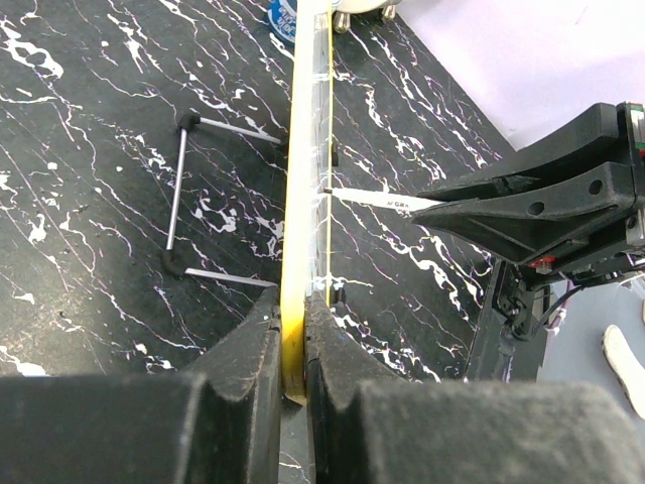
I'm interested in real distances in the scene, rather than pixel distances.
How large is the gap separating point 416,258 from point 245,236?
0.746 feet

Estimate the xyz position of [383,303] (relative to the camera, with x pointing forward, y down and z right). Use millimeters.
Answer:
(471, 65, 65)

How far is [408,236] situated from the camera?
535 mm

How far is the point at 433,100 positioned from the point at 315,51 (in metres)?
0.58

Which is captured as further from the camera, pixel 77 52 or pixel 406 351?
pixel 406 351

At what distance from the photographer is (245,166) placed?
0.42 metres

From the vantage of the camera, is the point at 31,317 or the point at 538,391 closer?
the point at 538,391

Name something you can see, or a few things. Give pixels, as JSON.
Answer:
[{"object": "thin metal wire stand", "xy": [174, 192]}]

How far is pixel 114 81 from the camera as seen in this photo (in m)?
0.37

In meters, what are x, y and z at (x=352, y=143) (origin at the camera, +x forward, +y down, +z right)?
(0.532, -0.119, 0.035)

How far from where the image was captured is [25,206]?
0.973ft

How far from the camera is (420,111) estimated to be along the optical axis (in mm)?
652

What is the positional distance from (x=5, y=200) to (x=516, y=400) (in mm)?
351

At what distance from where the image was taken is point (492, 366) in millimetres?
540

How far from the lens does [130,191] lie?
34.7 centimetres

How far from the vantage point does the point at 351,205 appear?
1.619ft

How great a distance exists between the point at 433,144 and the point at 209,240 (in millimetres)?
396

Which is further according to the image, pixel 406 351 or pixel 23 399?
pixel 406 351
